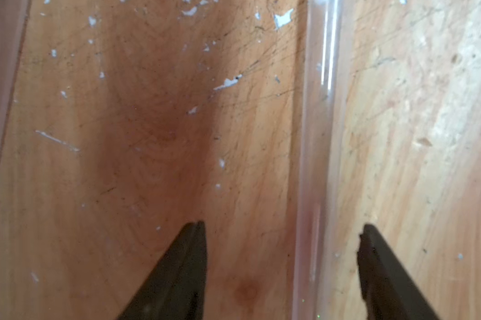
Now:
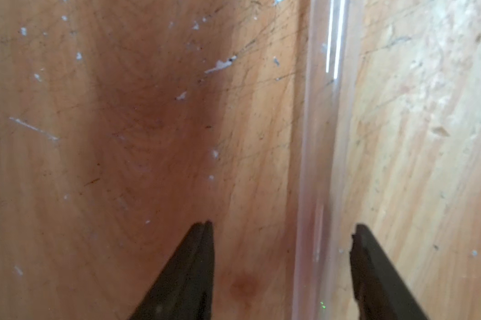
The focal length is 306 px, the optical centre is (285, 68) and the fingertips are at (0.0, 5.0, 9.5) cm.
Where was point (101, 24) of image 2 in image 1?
[123, 47]
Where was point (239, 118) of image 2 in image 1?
[244, 130]
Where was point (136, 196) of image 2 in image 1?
[149, 204]
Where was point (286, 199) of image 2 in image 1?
[286, 206]
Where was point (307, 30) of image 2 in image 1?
[304, 52]
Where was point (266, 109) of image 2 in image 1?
[268, 122]
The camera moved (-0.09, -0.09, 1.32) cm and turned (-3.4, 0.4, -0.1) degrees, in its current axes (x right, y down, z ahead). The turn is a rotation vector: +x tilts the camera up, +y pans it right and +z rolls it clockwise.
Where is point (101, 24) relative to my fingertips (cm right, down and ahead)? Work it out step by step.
Same point in image 1: (123, 47)
Lens distortion: small
With the camera's turn undone = (123, 47) rotated by (3.4, -0.4, 0.1) degrees = (119, 28)
Parallax in x = 119 − 101 = 18 px
Pixels from centre = 119 − 285 = -166 px
Depth = (focal length × move right − pixels from centre × move ahead) / parallax = (306 × (-0.09) − (-166) × 1.32) / 18 = (-27.54 − (-219.12)) / 18 = 191.58 / 18 = 10.6 cm
Right of the camera ≈ -6.4 cm
Down from the camera ≈ -1.4 cm
Offset = (right, down, depth) − fingertips = (-6.4, -1.4, 10.6) − (0.0, 5.0, 9.5) = (-6.4, -6.4, 1.1) cm
Is that point where the fingertips would close? no
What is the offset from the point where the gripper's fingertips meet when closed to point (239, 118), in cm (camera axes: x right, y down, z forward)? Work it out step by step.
Same point in image 1: (244, 130)
Lens distortion: small
With the camera's turn undone = (244, 130) rotated by (3.4, -0.4, 0.1) degrees = (242, 111)
Parallax in y = 111 − 118 = -7 px, too small to triangulate
Depth by eye ≈ 10.7 cm
Right of the camera = (x − centre x) × depth / focal length = (239 − 285) × 10.7 / 306 = -1.6 cm
Down from the camera = (y − centre y) × depth / focal length = (118 − 68) × 10.7 / 306 = 1.7 cm
Offset = (right, down, depth) − fingertips = (-1.6, 1.7, 10.7) − (0.0, 5.0, 9.5) = (-1.6, -3.3, 1.2) cm
Is that point where the fingertips would close? no
